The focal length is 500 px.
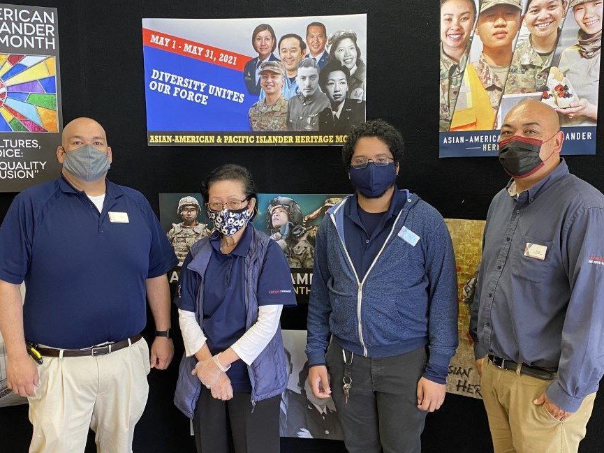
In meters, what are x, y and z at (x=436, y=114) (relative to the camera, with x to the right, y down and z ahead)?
(0.65, -0.54, 2.45)

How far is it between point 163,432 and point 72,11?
233 cm

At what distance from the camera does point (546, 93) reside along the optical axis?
2242mm

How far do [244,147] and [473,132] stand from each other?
1.14m

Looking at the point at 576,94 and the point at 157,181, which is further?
the point at 157,181

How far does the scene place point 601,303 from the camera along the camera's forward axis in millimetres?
1634

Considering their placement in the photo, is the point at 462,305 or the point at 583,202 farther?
the point at 462,305

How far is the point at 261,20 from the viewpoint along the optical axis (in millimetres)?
2534

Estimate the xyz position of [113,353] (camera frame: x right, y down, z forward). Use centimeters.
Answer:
(-85, 57, 219)

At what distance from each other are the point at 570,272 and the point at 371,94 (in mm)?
1260

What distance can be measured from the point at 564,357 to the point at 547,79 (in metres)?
1.23

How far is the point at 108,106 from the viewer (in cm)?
261

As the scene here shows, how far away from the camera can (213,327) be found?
6.84ft

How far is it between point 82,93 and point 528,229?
88.3 inches

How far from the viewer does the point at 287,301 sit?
6.92 ft

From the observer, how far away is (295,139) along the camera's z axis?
257cm

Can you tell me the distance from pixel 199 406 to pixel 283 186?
1.16 meters

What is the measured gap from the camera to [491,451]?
2.50 meters

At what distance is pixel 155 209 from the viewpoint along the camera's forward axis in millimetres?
2684

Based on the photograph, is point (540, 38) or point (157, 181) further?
point (157, 181)

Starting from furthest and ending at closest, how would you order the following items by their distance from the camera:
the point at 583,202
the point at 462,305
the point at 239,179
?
the point at 462,305
the point at 239,179
the point at 583,202

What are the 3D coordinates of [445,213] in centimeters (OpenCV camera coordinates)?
(71, -6, 248)

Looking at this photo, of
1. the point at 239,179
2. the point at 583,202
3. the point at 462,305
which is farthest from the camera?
the point at 462,305
